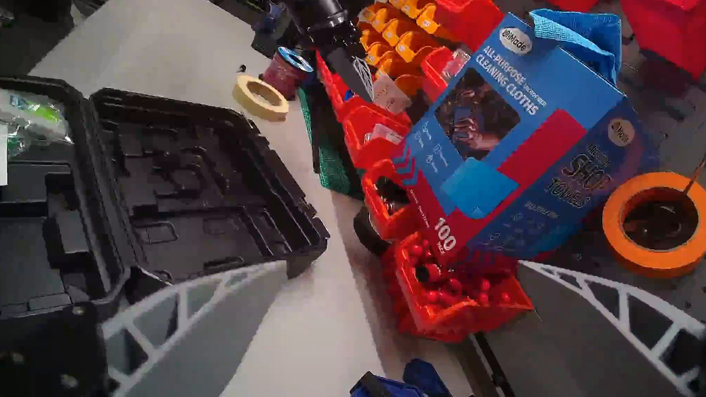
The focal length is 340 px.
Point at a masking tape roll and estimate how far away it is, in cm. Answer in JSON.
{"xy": [664, 186], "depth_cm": 34.0}
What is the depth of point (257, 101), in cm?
63.3
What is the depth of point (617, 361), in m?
0.061
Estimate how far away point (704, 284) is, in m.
0.313
